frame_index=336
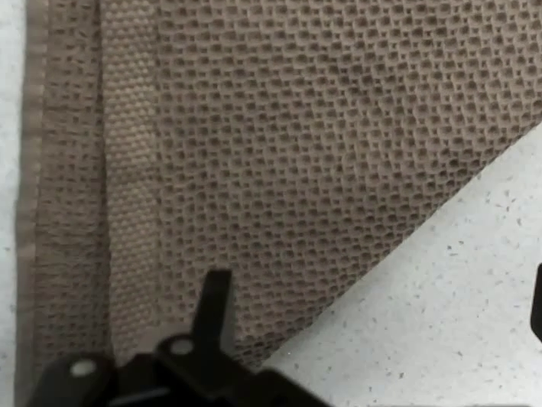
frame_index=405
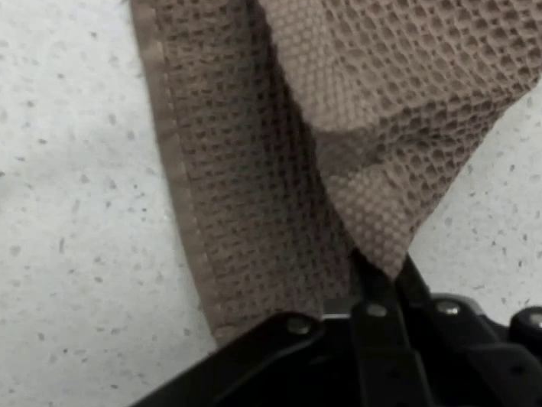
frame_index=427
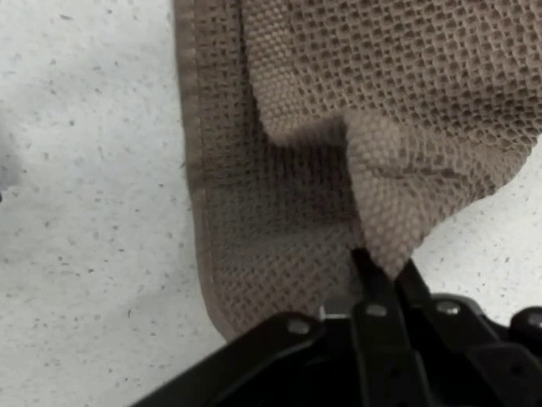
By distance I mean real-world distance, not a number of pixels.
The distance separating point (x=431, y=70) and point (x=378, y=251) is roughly 80 millimetres.
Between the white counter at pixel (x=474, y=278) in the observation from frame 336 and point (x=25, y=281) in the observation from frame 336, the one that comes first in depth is point (x=25, y=281) in the observation from frame 336.
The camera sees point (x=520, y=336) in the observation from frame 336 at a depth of 266 millimetres.
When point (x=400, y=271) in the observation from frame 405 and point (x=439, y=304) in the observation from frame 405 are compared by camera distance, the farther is point (x=400, y=271) in the observation from frame 405.
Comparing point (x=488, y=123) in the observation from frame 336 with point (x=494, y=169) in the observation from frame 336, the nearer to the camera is point (x=488, y=123) in the observation from frame 336.
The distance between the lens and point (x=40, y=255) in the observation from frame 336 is 208 millimetres.
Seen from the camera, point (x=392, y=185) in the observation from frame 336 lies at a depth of 204 millimetres.
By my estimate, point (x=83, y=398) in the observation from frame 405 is 206 millimetres from the camera.
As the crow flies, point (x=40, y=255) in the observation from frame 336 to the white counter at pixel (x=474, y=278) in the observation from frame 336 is 183 millimetres.
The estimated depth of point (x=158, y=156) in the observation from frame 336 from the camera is 203 millimetres.
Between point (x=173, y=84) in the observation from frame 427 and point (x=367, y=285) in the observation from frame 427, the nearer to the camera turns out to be point (x=367, y=285) in the observation from frame 427.
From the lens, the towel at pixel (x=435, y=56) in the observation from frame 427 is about 196 millimetres away.
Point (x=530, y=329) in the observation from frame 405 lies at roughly 116 millimetres from the camera.
